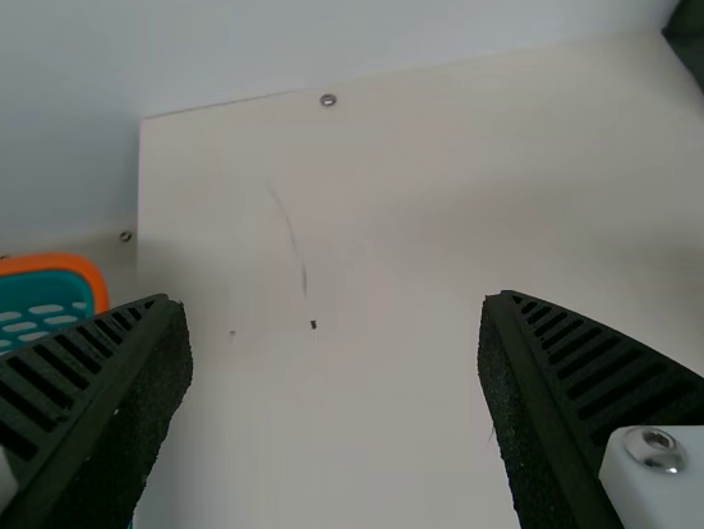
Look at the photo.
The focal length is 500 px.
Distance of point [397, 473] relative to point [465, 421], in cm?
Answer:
Straight line: 5.4 cm.
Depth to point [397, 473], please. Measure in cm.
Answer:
It's roughly 31.0 cm from the lens.
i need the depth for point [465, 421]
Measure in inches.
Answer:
It's 12.6 in away.
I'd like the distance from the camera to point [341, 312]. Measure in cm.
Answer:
Somewhere near 35.9 cm.
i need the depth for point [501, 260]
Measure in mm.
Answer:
Maybe 365 mm.
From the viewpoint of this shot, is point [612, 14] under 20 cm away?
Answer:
No.
